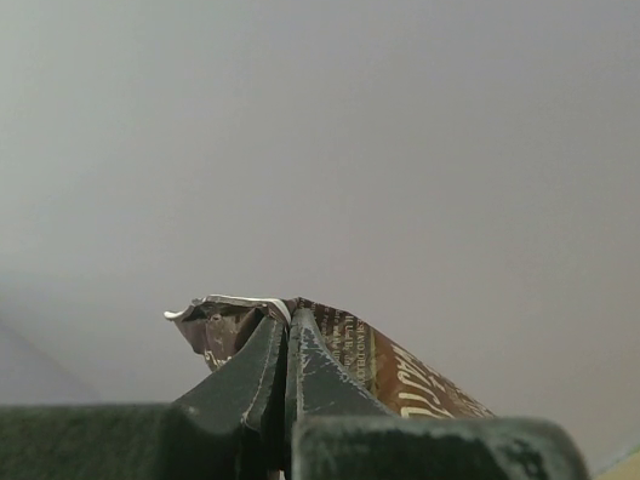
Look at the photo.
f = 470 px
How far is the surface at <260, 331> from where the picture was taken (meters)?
0.121 m from the camera.
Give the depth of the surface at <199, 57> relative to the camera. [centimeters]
Estimated at 53.4 cm.
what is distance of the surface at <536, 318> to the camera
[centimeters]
Looks like 64.9 cm.
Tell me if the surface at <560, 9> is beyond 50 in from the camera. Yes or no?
no
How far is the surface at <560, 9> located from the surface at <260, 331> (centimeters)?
My estimate is 58.0 cm.
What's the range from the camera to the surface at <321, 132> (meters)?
About 0.565 m.
